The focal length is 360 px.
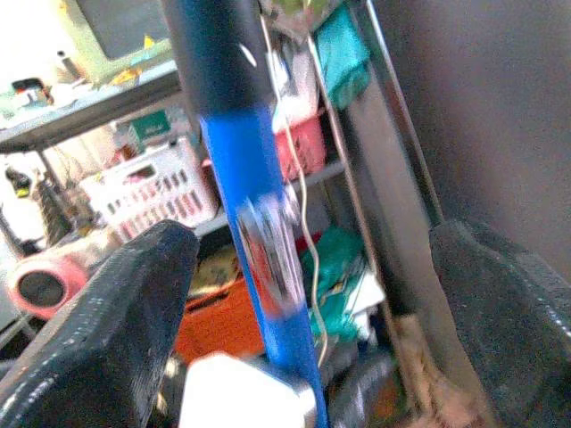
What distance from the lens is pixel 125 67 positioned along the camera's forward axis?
2.669 feet

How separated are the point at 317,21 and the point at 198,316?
69.1 centimetres

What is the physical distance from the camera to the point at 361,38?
2.156 ft

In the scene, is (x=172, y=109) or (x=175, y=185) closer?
(x=175, y=185)

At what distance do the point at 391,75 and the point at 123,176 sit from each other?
60.4 centimetres

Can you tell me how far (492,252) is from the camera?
7.5cm

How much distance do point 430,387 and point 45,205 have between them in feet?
4.142

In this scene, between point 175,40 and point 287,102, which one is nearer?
point 175,40

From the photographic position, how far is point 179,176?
0.832 m

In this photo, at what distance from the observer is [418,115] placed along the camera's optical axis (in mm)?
641

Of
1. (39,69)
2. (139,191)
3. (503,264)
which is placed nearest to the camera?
(503,264)

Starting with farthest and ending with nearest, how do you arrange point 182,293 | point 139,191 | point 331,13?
point 139,191, point 331,13, point 182,293

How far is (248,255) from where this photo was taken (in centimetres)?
12.5

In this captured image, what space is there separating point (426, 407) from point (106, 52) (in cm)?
125.1

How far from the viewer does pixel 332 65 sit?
0.706 meters

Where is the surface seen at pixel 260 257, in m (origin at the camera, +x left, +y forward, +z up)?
(0.008, 0.123, -0.016)

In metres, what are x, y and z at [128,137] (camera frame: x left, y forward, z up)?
(0.471, 1.091, 0.221)

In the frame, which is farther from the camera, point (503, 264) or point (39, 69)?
point (39, 69)

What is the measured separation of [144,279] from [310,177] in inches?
32.08

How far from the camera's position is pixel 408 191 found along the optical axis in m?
0.739

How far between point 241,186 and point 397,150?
0.637 metres

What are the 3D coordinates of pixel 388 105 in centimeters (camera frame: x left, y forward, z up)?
(-19.2, 66.0, 19.3)

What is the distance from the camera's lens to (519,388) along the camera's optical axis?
6.8cm
